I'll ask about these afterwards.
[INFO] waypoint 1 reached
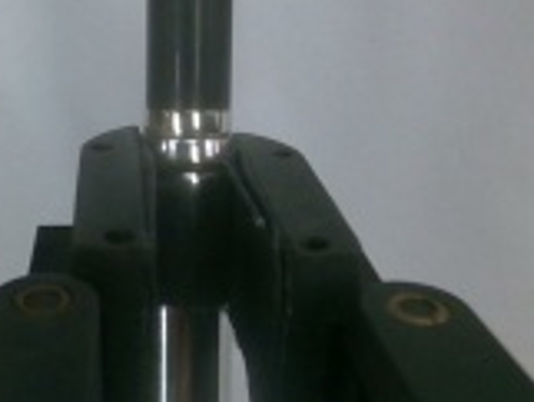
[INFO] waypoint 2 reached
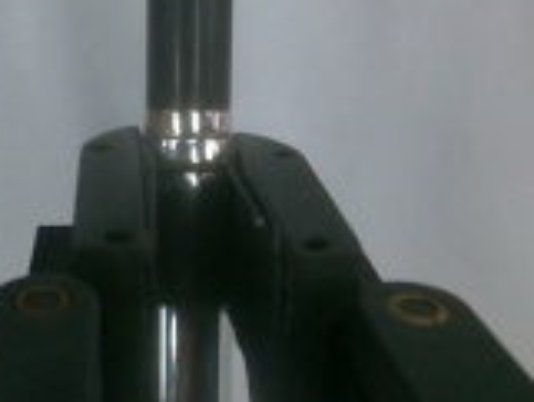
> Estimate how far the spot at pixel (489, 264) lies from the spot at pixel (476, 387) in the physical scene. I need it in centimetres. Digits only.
13.2
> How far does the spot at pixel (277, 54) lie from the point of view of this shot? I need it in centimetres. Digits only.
18.6
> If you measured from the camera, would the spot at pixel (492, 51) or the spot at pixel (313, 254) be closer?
spot at pixel (313, 254)
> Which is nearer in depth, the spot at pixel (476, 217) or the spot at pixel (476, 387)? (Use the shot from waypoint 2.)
spot at pixel (476, 387)
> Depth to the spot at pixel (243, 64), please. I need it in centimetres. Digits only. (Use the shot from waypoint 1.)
19.1
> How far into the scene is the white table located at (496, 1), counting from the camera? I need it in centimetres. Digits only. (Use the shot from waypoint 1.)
19.9
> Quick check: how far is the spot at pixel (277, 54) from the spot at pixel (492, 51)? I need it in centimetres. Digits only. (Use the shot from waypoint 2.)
5.3
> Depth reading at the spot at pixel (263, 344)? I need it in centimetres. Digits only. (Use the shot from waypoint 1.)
8.1
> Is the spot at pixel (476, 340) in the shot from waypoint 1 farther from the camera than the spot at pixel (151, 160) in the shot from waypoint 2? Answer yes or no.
no
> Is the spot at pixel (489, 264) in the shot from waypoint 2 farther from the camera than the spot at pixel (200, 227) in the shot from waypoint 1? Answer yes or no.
yes
